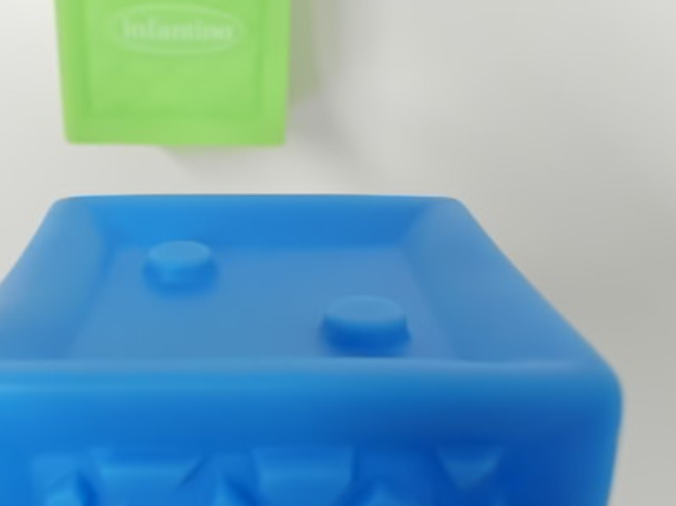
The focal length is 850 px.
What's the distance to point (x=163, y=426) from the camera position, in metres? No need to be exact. Estimated at 0.07 metres.
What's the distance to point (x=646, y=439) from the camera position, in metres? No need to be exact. Estimated at 0.29 metres.
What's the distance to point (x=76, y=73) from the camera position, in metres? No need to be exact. Estimated at 0.19 metres.
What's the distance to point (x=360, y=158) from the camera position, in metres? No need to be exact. Estimated at 0.26 metres.
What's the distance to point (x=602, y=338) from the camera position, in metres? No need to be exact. Estimated at 0.28 metres.
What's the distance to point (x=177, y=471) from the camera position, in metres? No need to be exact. Estimated at 0.07 metres.
